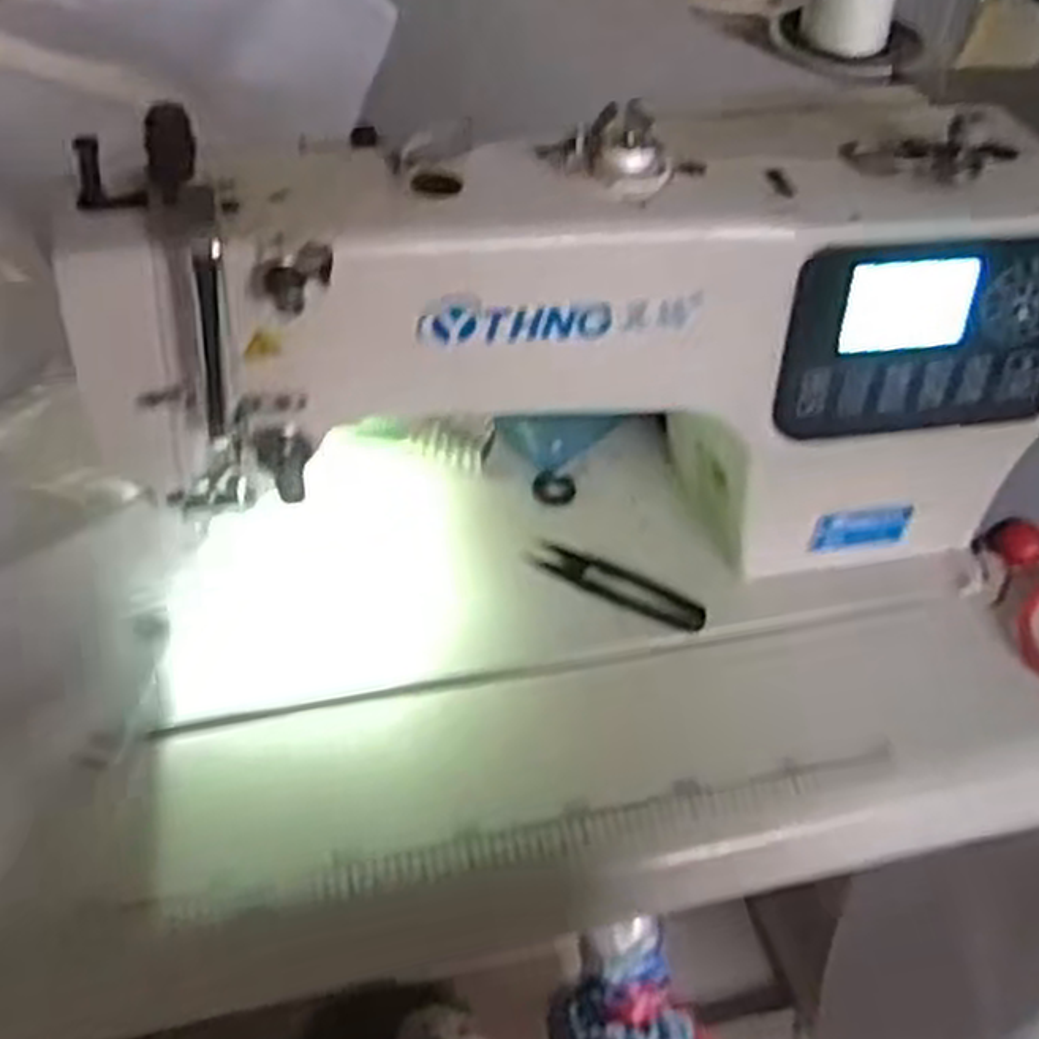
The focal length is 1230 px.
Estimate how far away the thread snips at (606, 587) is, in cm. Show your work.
Endpoints: (533, 549), (707, 623)
Physical span ≈ 9.9 cm
Span in pixels = sqrt((707 - 533)^2 + (623 - 549)^2) = 189 px
Depth = focal length * physical span / span in pixels = 1230 * 9.9 / 189 = 64.4 cm
